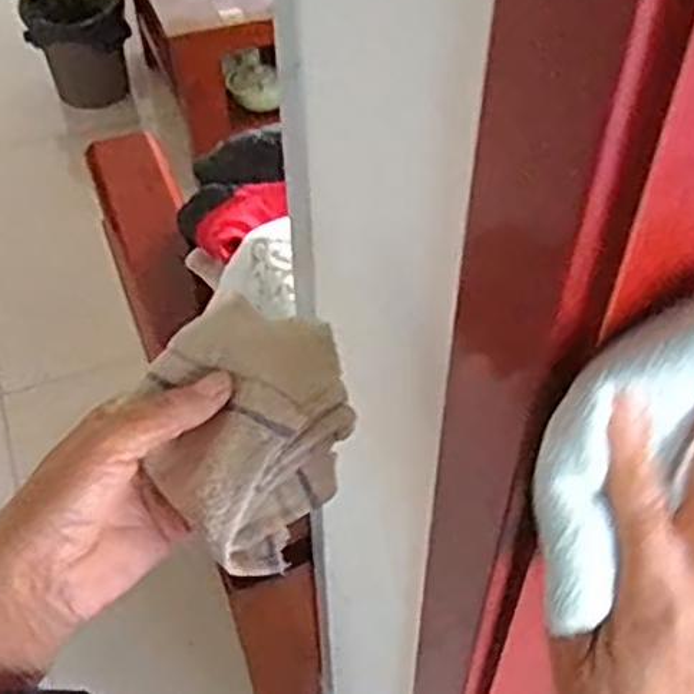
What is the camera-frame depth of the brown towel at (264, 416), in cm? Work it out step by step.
Edge pixels: (234, 291), (234, 576)
Physical size across the line of sight ≈ 13.0 cm
Size in the image = 576 - 291 = 285 px
Focal length ≈ 890 px
Depth = focal length · physical size / size in the image = 890 · 13.0 / 285 = 40.6 cm
